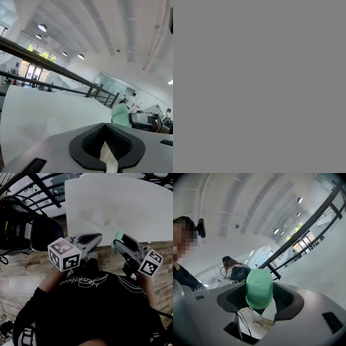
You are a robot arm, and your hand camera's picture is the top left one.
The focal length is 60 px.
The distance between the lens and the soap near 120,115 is thirteen centimetres.
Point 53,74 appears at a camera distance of seven hundred sixty-one centimetres.
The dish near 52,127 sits twenty-eight centimetres from the camera.
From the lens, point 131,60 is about three hundred fifty-three centimetres away.
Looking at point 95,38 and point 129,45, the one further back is point 95,38.
